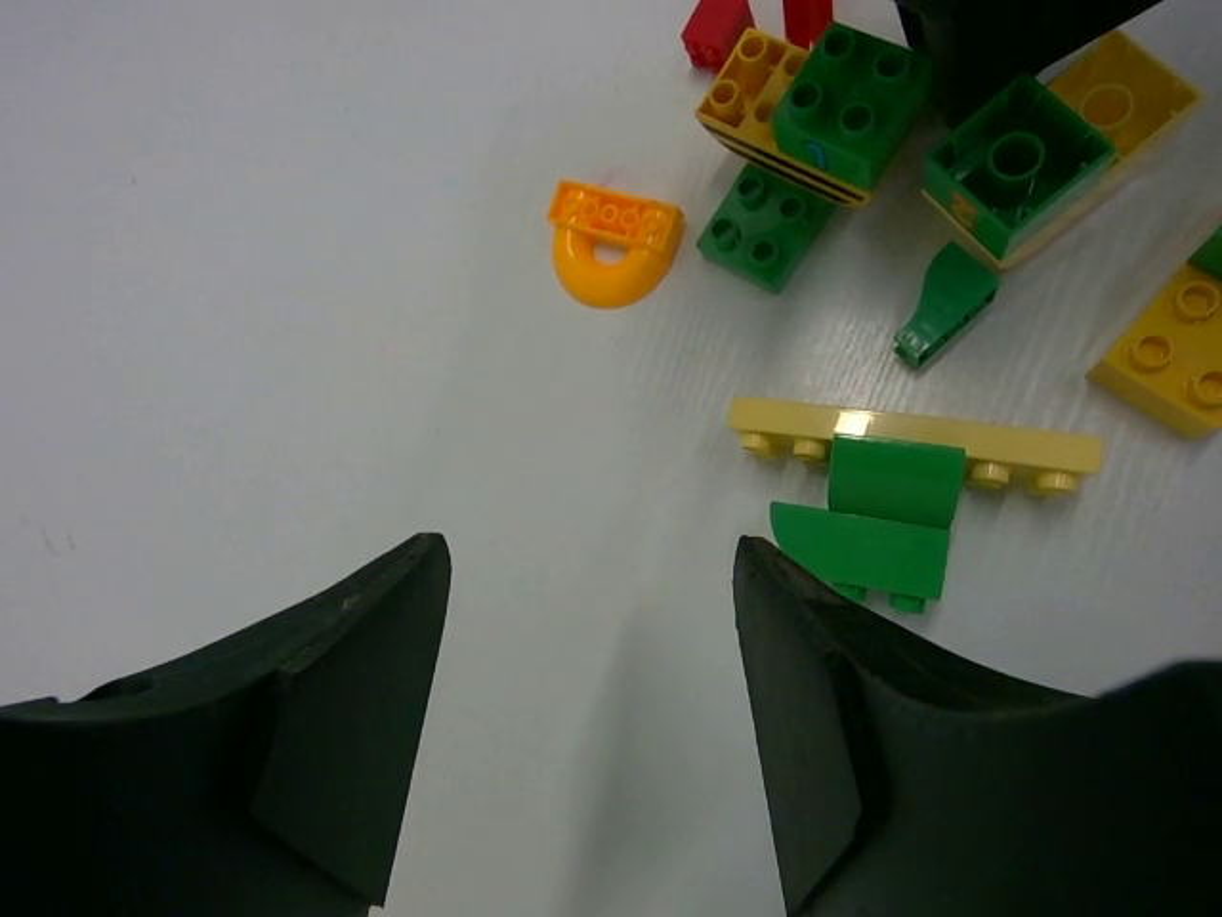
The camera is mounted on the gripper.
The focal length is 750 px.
Prompt: To bring the small green brick at (957, 291) to the green stud brick at (766, 224), is the motion to the right or to the left in the image?
Response: Left

Prompt: Is the width of the small green brick at (957, 291) larger than 3 centimeters?
Response: No

Prompt: Identify the direction, left or right, in which the green square brick at (1024, 157) must move to be horizontally centred in the picture.
Response: Left

